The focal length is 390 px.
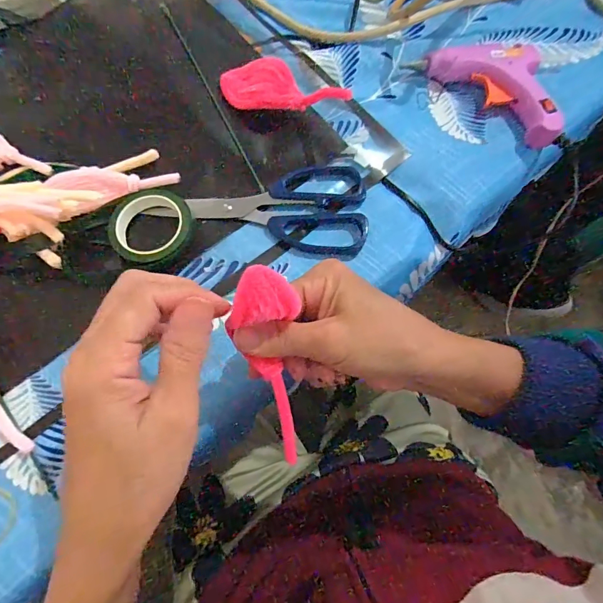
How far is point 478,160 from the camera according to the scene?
32.6 centimetres

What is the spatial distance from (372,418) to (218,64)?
45.8 cm

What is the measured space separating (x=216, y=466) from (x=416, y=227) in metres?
0.359

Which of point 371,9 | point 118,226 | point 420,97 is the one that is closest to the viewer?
point 118,226

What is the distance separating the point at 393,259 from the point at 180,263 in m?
0.159

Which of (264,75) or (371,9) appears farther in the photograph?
(371,9)

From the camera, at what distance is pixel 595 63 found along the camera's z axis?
36.7cm

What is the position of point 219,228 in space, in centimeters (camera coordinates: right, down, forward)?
(-6.3, -5.7, 29.8)

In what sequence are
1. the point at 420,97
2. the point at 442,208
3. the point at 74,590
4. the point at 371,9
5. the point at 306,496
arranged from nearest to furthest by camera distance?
the point at 74,590, the point at 442,208, the point at 420,97, the point at 371,9, the point at 306,496

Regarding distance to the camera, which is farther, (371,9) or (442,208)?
(371,9)

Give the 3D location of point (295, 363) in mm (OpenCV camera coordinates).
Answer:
(-3, 35, 221)

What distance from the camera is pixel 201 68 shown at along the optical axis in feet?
1.041

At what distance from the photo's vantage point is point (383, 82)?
0.350 m

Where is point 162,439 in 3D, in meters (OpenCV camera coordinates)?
(-0.057, 0.057, 0.163)

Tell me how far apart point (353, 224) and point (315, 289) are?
0.105 m

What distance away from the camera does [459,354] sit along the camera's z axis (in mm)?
216

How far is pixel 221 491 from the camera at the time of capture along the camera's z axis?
45.2cm

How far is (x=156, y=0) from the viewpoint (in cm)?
32.1

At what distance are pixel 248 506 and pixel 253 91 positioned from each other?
1.379 feet

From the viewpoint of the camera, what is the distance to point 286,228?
0.297 m

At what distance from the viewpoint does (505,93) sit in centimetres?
33.4

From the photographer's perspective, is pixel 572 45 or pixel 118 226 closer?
pixel 118 226

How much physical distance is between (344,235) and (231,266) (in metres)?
0.089
